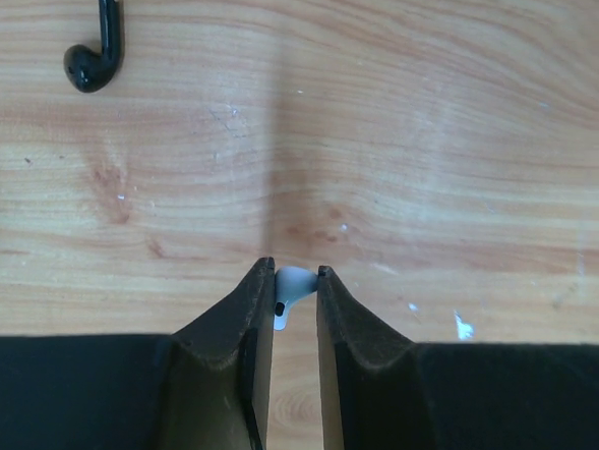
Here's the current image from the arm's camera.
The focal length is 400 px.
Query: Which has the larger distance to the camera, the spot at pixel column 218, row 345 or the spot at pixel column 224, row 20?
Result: The spot at pixel column 224, row 20 is deeper.
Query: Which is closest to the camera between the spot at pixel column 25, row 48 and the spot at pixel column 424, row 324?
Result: I'd say the spot at pixel column 25, row 48.
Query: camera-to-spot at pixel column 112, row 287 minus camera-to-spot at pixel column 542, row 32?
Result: About 5 cm further away.
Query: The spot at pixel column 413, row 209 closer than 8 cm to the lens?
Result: no
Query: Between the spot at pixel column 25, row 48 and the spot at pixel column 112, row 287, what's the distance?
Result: Around 10 cm.
